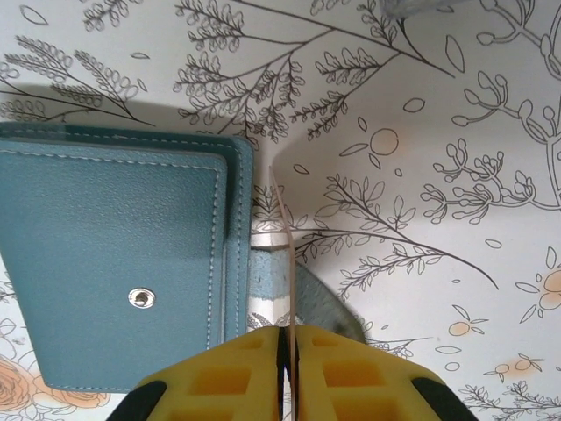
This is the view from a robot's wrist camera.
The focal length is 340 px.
<question>Need depth of the spot at pixel x=216, y=51 from the camera. In centimeters, please. No need to be exact. Don't use digits.</question>
<answer>Ten centimetres</answer>
<question>7 centimetres: is the card holder at x=124, y=264 farther than that from the camera? (Y/N)</question>
<answer>Y</answer>
<question>From the camera, how far is the floral table at x=421, y=132? In centimeters, please. No need to be exact. Don't use digits.</question>
<answer>Eleven centimetres</answer>
<question>For this image, determine the depth of the thin card at x=280, y=253. In centimeters, please. No need to be exact. Don't use digits.</question>
<answer>Thirteen centimetres</answer>
<question>distance camera the spot at pixel x=260, y=87
In centimeters, please. No need to be exact. Don't use digits.</question>
<answer>Ten centimetres</answer>
<question>Please estimate how far the card holder at x=124, y=264 lies from the thin card at x=280, y=253. In centimeters, please. No need to be exact. Don't use digits.</question>
<answer>Five centimetres</answer>
<question>How far is it from the spot at pixel x=248, y=103 over to the spot at pixel x=405, y=217? In centimeters, please. No need to be exact. Don't use digits.</question>
<answer>Seven centimetres</answer>
